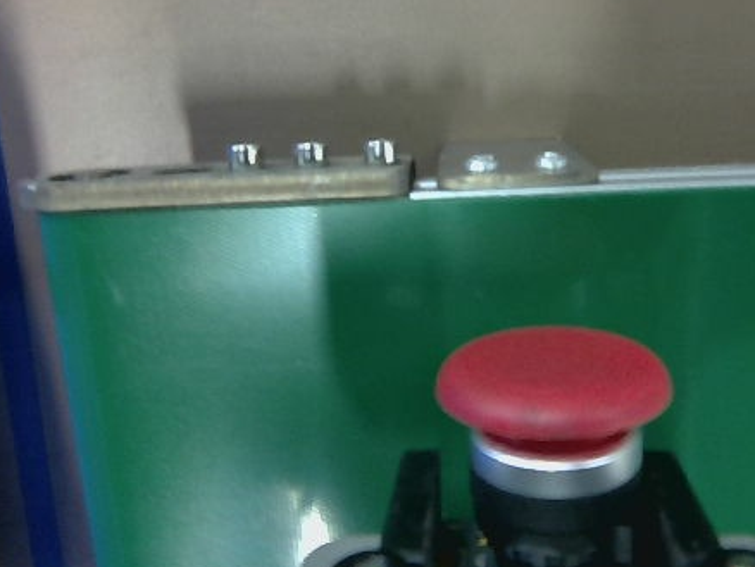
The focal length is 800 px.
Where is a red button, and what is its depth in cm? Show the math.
Pixel: (542, 388)
Edge pixels: (436, 383), (671, 396)
Size in the image = √((671 - 436)² + (396 - 383)²) = 235 px
True size ≈ 4.1 cm
Depth = focal length · true size / size in the image = 800 · 4.1 / 235 = 14.0 cm
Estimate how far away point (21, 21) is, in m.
0.22
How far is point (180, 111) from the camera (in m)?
0.23
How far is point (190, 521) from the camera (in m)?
0.18
